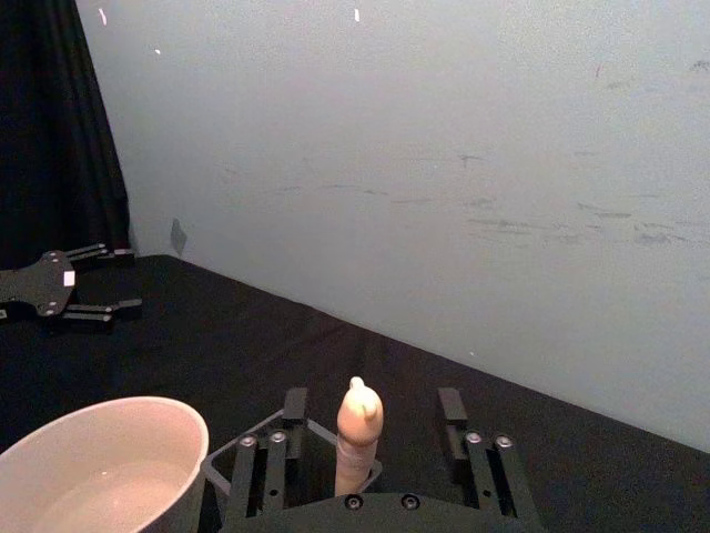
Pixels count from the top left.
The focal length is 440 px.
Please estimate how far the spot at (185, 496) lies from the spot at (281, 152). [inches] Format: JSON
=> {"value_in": 17.4}
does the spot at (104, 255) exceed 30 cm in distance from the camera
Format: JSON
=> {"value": true}
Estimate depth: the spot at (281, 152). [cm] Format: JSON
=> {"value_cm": 58.4}
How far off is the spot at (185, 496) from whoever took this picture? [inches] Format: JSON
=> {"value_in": 9.6}
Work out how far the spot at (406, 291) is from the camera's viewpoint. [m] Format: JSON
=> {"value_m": 0.510}
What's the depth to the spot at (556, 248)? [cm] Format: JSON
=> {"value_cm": 38.2}
